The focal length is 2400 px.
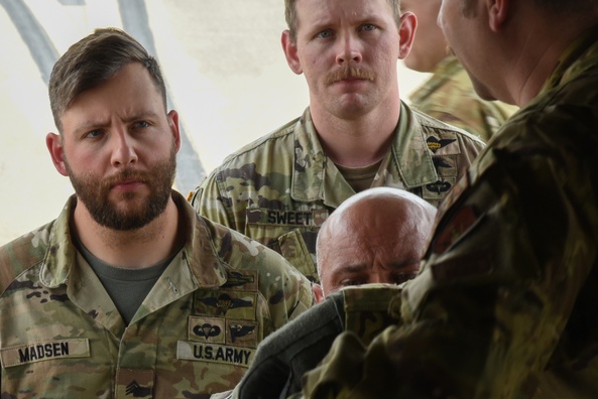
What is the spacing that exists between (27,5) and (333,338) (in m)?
16.6

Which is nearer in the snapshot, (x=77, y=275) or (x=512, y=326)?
(x=512, y=326)

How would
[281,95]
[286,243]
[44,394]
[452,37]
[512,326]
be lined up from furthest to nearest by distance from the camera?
[281,95], [286,243], [44,394], [452,37], [512,326]

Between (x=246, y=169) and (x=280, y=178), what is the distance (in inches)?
5.4

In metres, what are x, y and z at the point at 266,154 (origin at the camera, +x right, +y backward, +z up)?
(-0.11, -7.87, 0.15)

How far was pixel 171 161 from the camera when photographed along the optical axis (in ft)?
21.1

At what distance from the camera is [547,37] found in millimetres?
3314

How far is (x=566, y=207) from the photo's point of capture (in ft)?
9.17

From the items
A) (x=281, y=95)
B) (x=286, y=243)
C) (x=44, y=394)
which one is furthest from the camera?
(x=281, y=95)

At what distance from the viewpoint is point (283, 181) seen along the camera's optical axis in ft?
25.2

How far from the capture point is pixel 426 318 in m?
2.74

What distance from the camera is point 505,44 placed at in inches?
133

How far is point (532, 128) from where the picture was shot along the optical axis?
114 inches

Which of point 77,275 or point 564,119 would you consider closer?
point 564,119

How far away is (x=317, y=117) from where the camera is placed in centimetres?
775

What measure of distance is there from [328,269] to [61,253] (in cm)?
151

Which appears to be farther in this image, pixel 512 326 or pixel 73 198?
pixel 73 198

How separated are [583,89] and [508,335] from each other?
43 cm

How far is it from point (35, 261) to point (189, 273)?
407 millimetres

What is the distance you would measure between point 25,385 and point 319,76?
1.97 meters

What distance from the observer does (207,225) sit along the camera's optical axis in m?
6.59

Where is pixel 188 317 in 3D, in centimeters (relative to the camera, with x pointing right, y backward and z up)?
(-29, -620, -31)

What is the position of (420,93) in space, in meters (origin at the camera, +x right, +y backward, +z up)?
(0.43, -8.46, 0.37)
